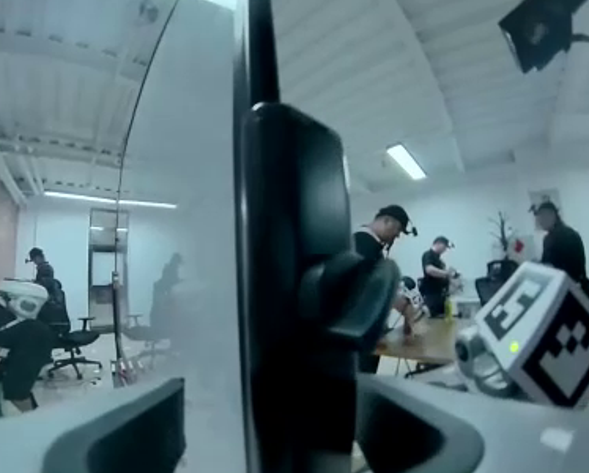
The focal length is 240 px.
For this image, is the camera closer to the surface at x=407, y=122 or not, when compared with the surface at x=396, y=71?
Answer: No.
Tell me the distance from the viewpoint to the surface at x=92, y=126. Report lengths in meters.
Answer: It's roughly 1.82m from the lens.
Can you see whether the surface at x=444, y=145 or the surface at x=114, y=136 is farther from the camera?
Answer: Farther: the surface at x=444, y=145
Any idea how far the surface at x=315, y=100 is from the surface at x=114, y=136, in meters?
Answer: 2.14m
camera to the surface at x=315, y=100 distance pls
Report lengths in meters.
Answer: Looks like 2.12m.
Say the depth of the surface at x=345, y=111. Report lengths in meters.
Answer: Somewhere near 2.29m.
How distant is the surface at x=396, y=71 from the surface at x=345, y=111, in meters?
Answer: Around 0.64m, point to point.
